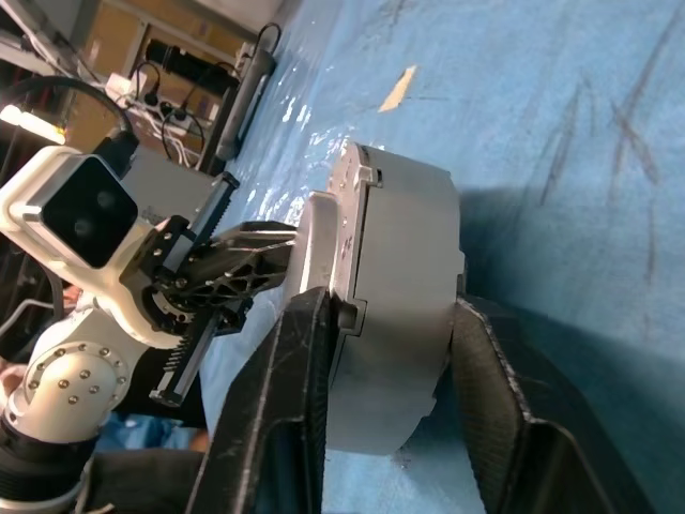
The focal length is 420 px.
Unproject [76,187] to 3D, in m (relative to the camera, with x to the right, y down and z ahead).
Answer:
(-0.114, -0.030, 0.182)

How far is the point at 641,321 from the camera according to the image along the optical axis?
0.084 meters

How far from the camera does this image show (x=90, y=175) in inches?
7.39

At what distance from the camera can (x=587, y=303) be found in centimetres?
9.6

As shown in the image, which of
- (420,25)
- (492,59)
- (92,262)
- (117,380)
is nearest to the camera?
(492,59)

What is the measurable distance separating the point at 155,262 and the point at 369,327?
0.454 ft

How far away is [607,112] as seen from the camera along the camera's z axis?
0.107 metres

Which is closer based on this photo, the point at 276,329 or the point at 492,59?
the point at 276,329

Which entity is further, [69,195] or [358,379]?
[69,195]

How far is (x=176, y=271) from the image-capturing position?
0.647ft

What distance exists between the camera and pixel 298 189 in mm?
339

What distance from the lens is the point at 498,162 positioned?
0.453ft

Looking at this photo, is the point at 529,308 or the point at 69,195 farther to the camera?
the point at 69,195

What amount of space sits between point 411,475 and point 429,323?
6.3cm

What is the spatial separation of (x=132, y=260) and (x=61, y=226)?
3.5 cm

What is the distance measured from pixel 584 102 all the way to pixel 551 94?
1.4 cm

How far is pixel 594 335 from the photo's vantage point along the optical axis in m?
0.092

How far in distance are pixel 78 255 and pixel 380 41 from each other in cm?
21.7

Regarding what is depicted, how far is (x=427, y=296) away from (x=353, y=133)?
0.193 metres

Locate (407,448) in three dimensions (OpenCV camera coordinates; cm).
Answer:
(2.2, 6.0, 13.1)

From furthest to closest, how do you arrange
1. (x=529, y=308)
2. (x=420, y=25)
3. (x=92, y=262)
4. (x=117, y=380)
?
(x=117, y=380), (x=420, y=25), (x=92, y=262), (x=529, y=308)

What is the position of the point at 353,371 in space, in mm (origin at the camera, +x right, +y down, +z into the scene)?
(4, 25, 92)

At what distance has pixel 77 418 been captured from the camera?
26.4cm
